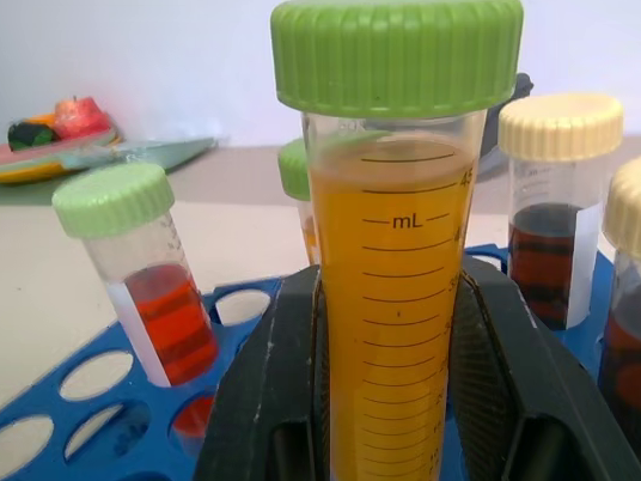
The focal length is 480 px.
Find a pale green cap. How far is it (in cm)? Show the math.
Position in the image: (111, 200)
Edges: (60, 219), (167, 181)
Size in the image = sqrt((167 - 60)**2 + (219 - 181)**2) = 114 px
Physical size ~ 3.4 cm
Distance from the camera = focal length * physical size / size in the image = 480 * 3.4 / 114 = 14.3 cm
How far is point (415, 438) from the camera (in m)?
0.097
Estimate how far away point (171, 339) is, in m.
0.164
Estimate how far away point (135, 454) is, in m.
0.139
